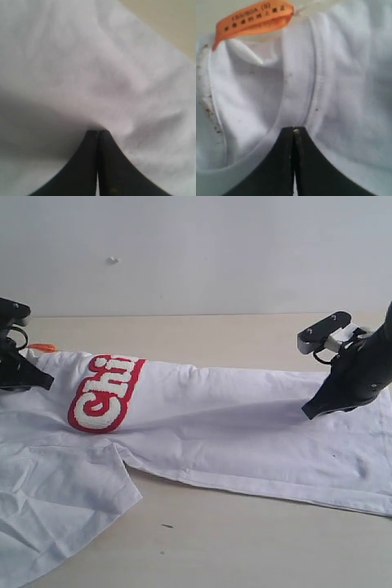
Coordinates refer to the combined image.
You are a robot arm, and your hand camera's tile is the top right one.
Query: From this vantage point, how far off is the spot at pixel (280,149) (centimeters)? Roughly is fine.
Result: 9 cm.
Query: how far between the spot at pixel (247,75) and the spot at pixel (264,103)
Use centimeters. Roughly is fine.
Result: 2 cm.
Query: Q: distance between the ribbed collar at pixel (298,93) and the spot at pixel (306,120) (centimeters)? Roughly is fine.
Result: 2 cm.
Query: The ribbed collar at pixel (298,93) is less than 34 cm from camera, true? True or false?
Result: True.
